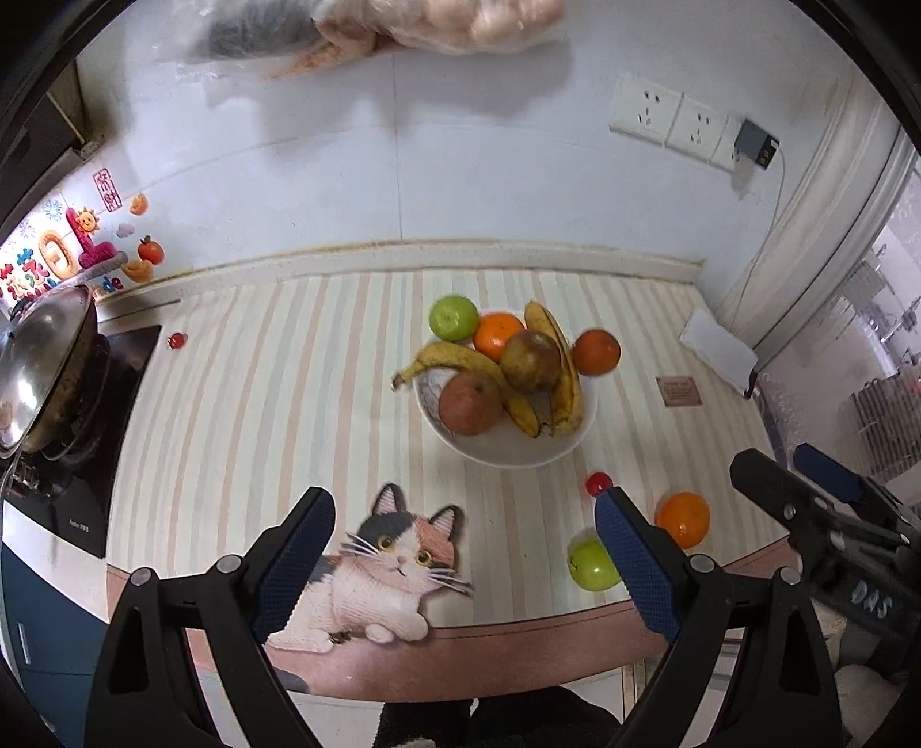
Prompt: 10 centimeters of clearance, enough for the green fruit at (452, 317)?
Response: Yes.

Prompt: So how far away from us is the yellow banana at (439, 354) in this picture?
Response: That's 36.8 centimeters.

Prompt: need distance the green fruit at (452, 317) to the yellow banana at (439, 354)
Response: Around 4.1 centimeters.

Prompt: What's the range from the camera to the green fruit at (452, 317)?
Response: Around 35.9 centimeters.

